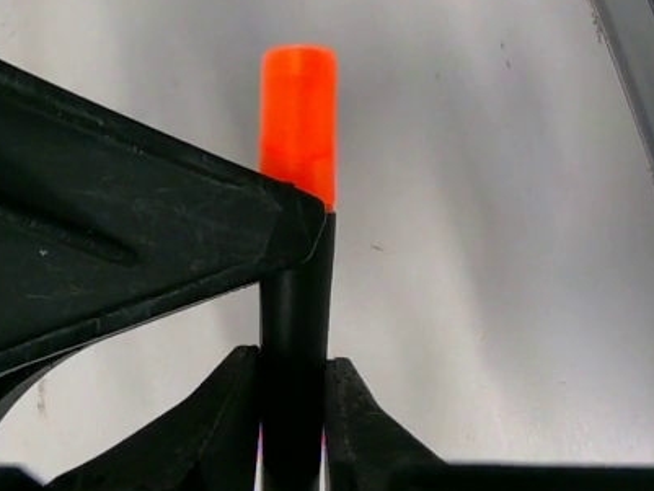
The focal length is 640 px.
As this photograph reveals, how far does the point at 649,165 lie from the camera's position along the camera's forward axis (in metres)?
0.220

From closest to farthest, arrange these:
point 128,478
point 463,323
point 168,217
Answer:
point 128,478, point 168,217, point 463,323

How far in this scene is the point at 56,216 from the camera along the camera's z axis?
11.5 cm

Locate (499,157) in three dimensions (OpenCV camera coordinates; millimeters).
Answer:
(66, -33, 248)

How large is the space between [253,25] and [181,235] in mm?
225

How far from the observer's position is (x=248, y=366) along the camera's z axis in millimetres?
131

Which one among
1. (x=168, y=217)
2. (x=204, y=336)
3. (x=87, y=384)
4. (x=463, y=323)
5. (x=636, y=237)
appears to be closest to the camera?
(x=168, y=217)

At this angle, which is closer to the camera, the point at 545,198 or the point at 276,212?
the point at 276,212

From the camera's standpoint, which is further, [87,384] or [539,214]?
[87,384]

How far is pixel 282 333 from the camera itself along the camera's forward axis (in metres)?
0.128

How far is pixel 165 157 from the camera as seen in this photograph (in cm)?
11.6

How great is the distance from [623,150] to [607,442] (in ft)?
0.337

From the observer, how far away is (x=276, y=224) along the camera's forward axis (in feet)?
0.386

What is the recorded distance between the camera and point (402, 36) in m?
0.272

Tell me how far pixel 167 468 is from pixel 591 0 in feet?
0.726

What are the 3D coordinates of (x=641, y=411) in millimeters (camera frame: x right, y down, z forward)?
(109, 58, 218)

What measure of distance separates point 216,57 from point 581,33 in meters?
0.176

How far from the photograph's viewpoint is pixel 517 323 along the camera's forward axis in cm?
24.3

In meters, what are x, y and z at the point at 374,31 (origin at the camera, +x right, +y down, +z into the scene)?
(0.020, -0.090, 0.280)

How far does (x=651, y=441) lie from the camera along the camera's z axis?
216 millimetres

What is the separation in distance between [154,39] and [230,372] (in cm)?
27.6

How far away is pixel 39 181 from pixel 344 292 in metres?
0.184

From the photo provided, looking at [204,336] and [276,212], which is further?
[204,336]
